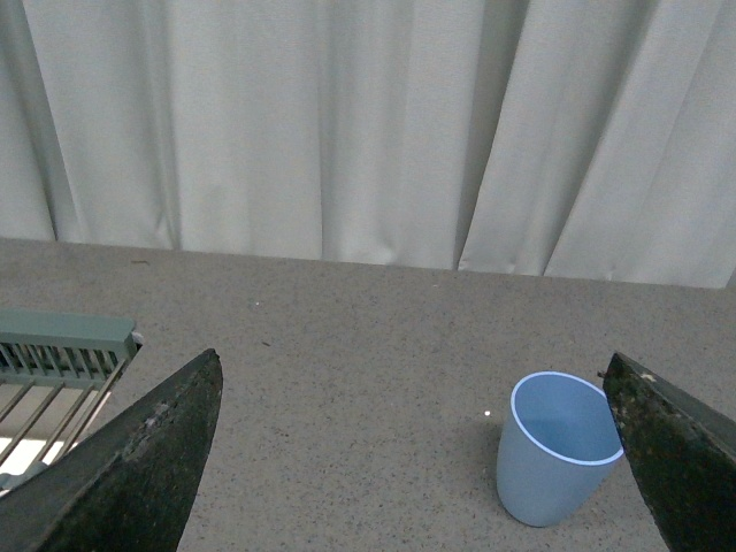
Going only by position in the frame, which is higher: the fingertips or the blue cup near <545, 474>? In the frame, the fingertips appear higher than the blue cup near <545, 474>.
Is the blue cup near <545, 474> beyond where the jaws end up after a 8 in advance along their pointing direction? No
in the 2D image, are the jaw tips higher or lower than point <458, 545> In the 2D image, the jaw tips appear higher than point <458, 545>.
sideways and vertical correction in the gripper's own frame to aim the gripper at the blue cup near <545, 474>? Move the gripper 4.3 in to the right and 7.6 in down.
